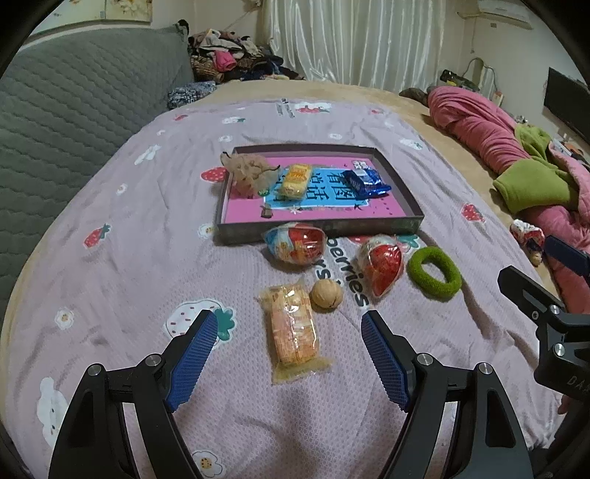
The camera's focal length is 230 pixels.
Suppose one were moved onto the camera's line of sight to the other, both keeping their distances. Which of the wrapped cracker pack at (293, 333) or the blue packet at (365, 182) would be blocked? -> The blue packet
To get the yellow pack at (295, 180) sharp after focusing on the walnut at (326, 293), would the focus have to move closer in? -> No
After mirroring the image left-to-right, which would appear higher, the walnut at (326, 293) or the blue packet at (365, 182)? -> The blue packet
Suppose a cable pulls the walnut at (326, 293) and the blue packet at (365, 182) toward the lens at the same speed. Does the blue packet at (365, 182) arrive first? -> No
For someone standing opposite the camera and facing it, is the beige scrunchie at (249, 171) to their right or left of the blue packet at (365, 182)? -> Right
